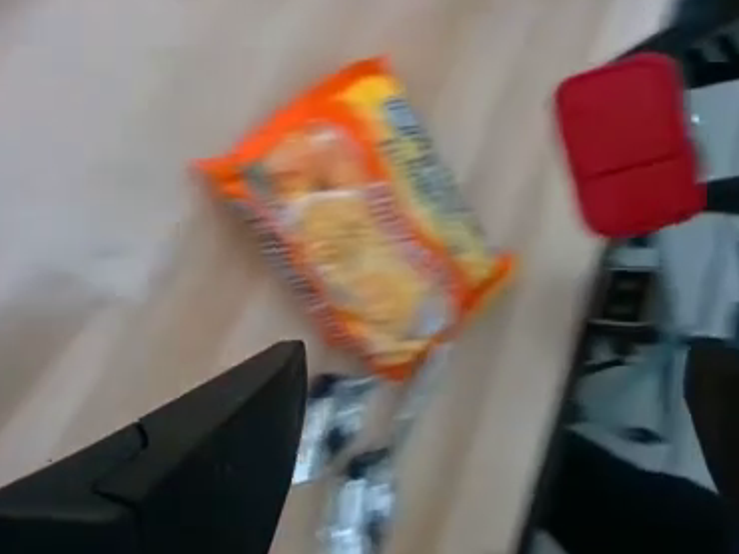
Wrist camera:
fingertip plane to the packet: 19 cm
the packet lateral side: left
